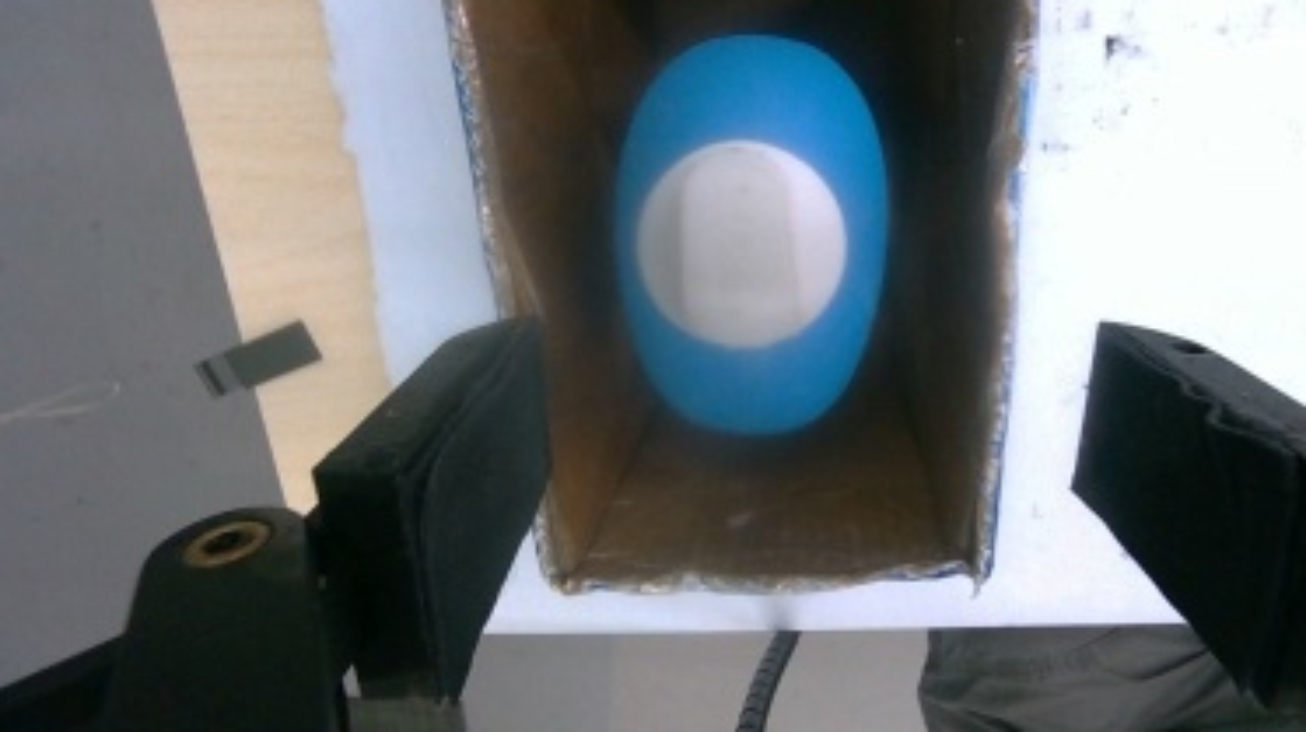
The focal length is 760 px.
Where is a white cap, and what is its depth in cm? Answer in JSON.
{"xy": [747, 243], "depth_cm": 10.9}
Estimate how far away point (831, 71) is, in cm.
14.0
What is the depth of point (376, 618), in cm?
6.7
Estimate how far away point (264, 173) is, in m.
0.33
